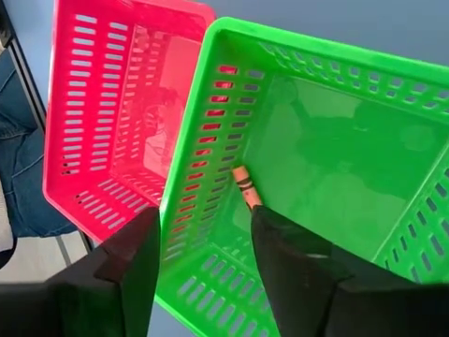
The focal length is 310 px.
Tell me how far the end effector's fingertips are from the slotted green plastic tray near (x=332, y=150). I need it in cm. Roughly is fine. 9 centimetres
